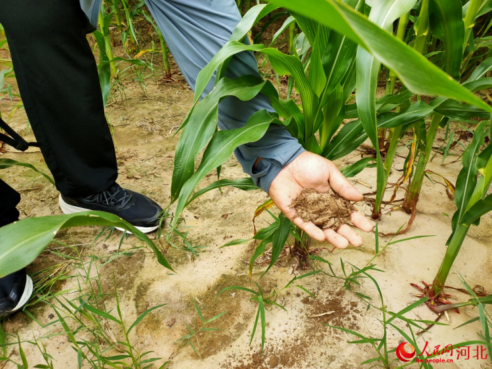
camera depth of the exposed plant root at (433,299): 825 millimeters
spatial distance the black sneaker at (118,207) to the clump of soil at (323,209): 523 millimeters
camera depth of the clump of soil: 759 millimeters
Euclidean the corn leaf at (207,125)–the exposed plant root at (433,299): 539 millimeters
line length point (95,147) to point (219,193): 340 millimeters
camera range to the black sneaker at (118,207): 1042 millimeters
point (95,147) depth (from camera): 955 millimeters
